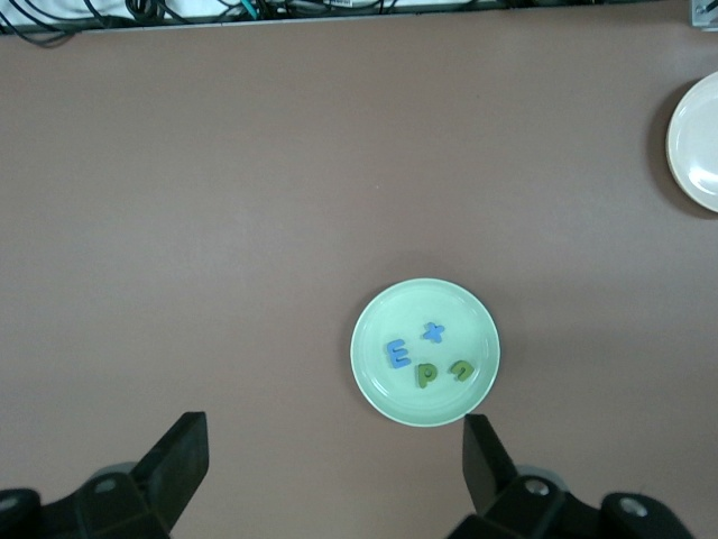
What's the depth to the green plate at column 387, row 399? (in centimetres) Roughly 60.1 centimetres
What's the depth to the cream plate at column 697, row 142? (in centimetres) Roughly 59.7 centimetres
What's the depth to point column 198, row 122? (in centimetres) Roughly 60.5 centimetres
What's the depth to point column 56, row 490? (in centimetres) Roughly 61.3 centimetres
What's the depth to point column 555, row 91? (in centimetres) Roughly 60.6 centimetres
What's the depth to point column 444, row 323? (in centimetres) Roughly 60.4 centimetres
